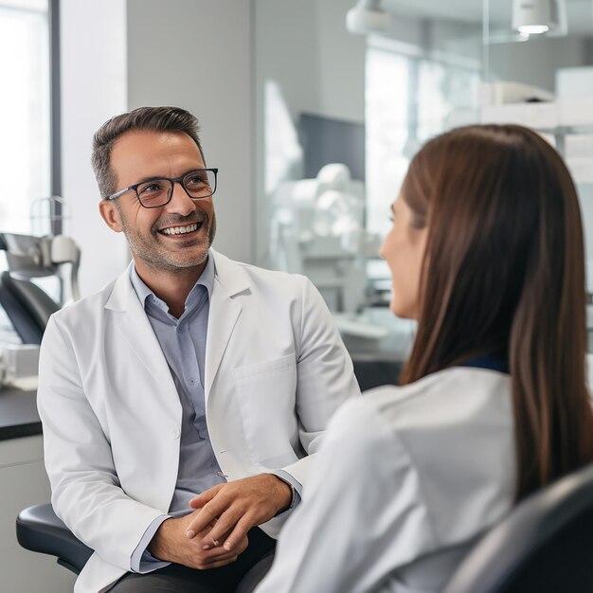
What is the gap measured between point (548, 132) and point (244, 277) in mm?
1750

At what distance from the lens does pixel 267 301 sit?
1.68 metres

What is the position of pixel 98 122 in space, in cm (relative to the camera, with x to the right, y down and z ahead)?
(-81, -71, 362)

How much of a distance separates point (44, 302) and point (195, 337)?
3.86ft

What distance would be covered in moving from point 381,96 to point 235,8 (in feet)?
2.76

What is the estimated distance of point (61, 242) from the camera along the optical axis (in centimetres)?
264

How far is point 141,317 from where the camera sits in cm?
159

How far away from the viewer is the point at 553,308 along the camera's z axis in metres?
0.80

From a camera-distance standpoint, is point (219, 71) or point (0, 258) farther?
point (219, 71)

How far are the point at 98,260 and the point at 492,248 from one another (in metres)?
3.02

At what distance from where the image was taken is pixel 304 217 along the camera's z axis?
3.86m

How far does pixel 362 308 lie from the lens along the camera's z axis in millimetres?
3660

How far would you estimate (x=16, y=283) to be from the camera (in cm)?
264

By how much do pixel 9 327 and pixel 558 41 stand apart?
238cm

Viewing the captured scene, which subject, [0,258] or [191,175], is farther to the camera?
[0,258]

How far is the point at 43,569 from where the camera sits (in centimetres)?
212

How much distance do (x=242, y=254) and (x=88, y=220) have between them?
71 centimetres

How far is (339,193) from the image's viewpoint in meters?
3.73

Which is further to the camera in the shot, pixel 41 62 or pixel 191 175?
pixel 41 62

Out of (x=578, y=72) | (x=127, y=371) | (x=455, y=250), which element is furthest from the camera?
(x=578, y=72)

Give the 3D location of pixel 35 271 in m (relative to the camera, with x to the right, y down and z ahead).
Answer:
(-0.76, -0.07, 2.59)

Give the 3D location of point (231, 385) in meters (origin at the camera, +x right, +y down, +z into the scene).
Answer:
(-0.11, 0.16, 1.57)

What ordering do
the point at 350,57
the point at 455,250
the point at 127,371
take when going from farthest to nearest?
the point at 350,57, the point at 127,371, the point at 455,250
